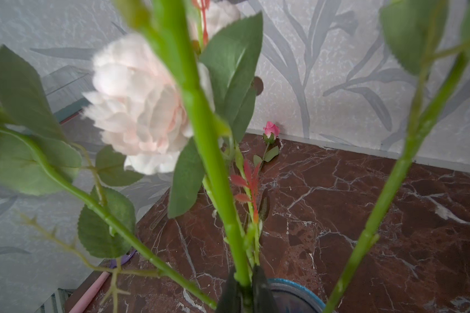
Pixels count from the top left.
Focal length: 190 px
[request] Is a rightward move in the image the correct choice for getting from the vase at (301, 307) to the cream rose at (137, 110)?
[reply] No.
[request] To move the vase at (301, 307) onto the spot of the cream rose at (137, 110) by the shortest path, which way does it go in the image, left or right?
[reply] Left.
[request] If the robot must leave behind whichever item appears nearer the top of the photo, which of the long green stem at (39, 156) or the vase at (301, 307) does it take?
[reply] The vase.
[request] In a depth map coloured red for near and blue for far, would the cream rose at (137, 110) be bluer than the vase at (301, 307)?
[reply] No.
